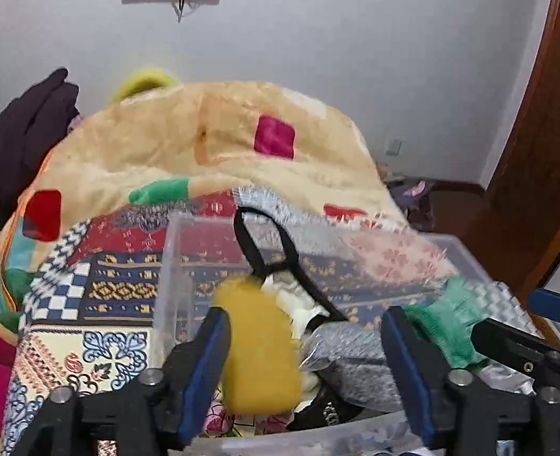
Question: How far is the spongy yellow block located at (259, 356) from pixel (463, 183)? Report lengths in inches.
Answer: 90.8 in

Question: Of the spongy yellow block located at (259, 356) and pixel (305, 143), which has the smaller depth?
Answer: the spongy yellow block located at (259, 356)

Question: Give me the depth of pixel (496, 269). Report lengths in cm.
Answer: 136.5 cm

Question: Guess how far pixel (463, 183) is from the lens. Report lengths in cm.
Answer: 201.5 cm

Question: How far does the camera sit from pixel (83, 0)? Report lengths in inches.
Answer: 36.0 in

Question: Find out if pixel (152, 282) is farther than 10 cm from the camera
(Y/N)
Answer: Y

